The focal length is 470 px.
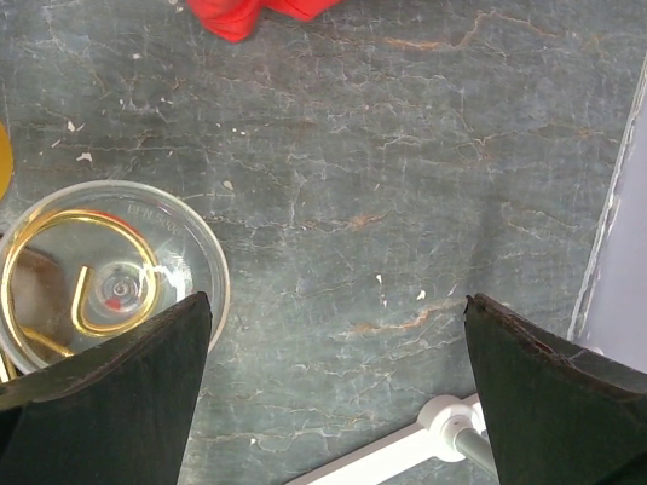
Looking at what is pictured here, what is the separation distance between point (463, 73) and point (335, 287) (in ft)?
0.793

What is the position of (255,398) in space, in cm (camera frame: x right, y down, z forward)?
(-6.0, 13.9, 41.9)

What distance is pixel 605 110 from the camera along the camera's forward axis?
50.0cm

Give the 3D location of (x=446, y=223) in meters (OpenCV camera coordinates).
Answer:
(0.121, -0.019, 0.459)

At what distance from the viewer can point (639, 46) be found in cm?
50.8

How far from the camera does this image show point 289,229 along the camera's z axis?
0.421 meters

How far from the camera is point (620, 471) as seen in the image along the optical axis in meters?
0.066

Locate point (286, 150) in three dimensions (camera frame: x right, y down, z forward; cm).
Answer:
(-3.2, -8.0, 41.8)

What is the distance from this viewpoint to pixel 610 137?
0.503 m

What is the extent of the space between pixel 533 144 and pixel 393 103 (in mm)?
159

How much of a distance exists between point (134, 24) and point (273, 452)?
15.04 inches

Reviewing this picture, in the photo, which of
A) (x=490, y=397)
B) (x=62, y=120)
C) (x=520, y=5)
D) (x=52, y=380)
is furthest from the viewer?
(x=520, y=5)

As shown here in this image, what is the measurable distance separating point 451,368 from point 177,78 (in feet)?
1.207

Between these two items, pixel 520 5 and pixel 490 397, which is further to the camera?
pixel 520 5

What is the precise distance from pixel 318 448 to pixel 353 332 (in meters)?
0.114

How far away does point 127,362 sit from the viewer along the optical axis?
0.308ft

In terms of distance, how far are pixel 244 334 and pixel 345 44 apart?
0.897 feet

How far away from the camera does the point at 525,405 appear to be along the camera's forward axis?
0.100 metres

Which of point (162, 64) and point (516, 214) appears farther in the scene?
point (516, 214)

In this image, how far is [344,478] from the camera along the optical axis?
0.419 metres

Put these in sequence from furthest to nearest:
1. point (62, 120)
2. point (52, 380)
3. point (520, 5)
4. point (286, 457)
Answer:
point (520, 5) → point (286, 457) → point (62, 120) → point (52, 380)

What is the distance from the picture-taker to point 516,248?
1.574ft

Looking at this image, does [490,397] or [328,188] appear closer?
[490,397]
